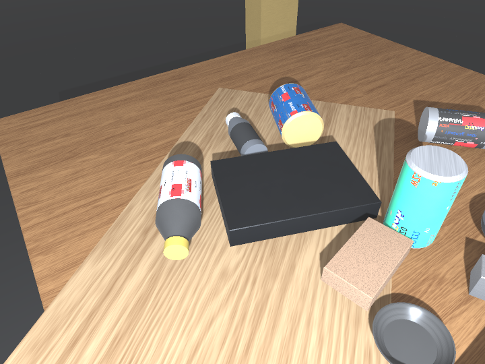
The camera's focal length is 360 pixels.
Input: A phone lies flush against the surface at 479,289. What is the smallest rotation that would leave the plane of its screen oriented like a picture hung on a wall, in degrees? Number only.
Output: 0
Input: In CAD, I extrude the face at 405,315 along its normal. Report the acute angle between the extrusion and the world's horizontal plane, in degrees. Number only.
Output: 52
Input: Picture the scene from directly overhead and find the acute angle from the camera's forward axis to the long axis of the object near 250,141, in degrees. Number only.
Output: 19
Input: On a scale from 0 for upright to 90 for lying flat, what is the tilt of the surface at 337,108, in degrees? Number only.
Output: 90
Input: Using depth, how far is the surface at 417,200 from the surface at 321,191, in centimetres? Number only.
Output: 12.7
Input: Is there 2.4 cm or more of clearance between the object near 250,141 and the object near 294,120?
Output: yes
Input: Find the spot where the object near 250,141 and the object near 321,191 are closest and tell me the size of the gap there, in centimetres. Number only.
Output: 0.8
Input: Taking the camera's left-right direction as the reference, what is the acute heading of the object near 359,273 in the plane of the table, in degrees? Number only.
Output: 47
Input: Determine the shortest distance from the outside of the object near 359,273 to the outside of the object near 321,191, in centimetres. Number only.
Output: 1.5
